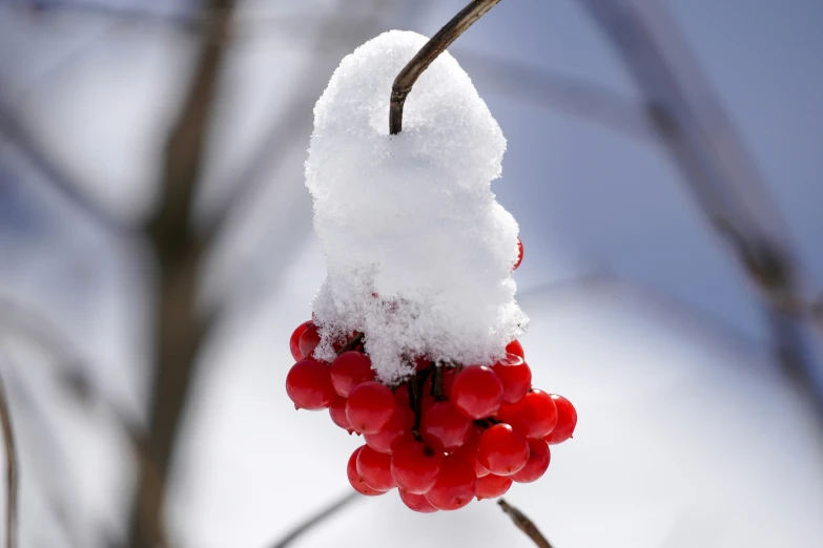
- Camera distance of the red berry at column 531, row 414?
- 15.1 centimeters
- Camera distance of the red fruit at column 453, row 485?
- 14.5 centimeters
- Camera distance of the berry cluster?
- 14.4 centimeters
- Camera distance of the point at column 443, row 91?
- 15.8 centimeters
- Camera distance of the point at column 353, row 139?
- 15.3 centimeters
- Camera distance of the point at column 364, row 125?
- 15.5 centimeters
